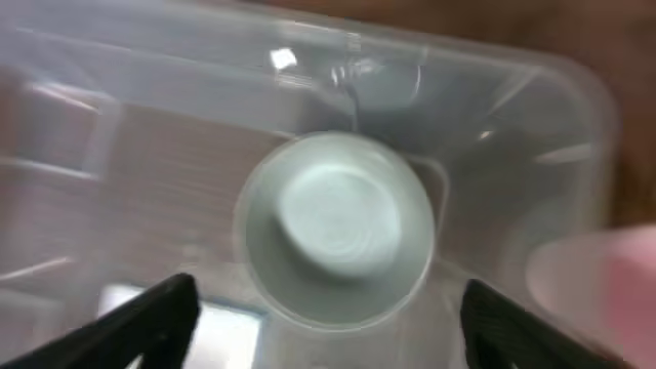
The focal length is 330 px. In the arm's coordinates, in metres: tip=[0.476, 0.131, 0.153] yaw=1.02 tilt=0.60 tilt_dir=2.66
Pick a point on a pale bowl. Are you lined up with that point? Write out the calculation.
Pale bowl: at (338, 231)
Spot straight below the gripper: (335, 265)
Offset right in the image ≈ 0.002 m
Offset up in the image ≈ 0.025 m
Image right, in the arm's axes = (cos(yaw), sin(yaw)) = (cos(1.02), sin(1.02)) = (0.523, 0.852)
Image up, in the arm's axes = (-sin(yaw), cos(yaw)) = (-0.852, 0.523)
Move = offset right × image right + offset up × image up = 0.002 × (0.523, 0.852) + 0.025 × (-0.852, 0.523) = (-0.020, 0.015) m
New position = tip + move = (0.476, 0.131) + (-0.020, 0.015) = (0.456, 0.146) m
Length of the move = √((-0.020)² + 0.015²) = 0.025 m
Lined up (within 0.02 m)? 0.025 ≥ 0.02, so no
